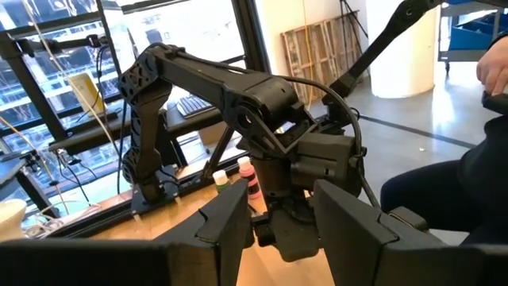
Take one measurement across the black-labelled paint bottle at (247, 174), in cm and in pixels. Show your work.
True size ≈ 10.5 cm
Endpoints: (241, 157), (257, 197)
Apparent size = √((257 - 241)² + (197 - 157)²) = 43 px
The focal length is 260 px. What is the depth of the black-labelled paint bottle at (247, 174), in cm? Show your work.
Distance = focal length × true size / apparent size = 260 × 10.5 / 43 = 63.5 cm
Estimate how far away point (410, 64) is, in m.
3.119
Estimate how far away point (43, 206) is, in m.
1.830
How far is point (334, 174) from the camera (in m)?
0.256
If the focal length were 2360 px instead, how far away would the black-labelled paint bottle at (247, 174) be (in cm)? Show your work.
Distance = focal length × true size / apparent size = 2360 × 10.5 / 43 = 576.3 cm
